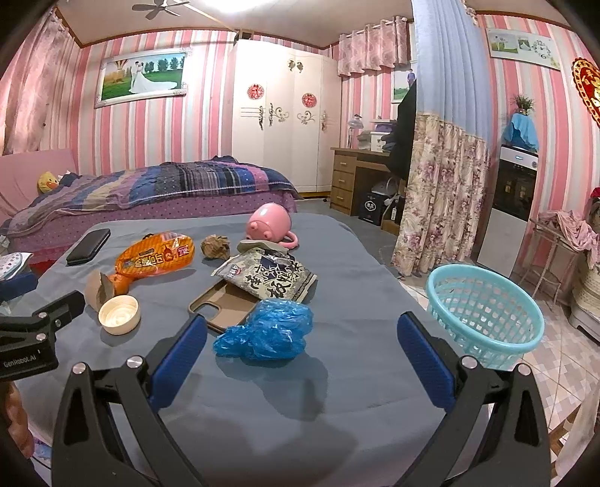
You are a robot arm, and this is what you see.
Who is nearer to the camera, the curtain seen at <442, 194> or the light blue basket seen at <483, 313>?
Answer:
light blue basket
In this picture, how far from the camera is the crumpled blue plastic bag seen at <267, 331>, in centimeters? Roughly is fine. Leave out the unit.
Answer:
19
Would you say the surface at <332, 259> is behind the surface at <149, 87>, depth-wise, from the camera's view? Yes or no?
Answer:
No
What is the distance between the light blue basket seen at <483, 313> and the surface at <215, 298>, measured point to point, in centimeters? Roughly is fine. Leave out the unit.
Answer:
53
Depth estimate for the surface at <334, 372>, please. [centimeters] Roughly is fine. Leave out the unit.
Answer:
20
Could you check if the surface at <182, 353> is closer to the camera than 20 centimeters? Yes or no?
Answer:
Yes
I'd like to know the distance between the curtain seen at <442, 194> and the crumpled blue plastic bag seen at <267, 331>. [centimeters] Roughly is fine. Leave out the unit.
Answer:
131
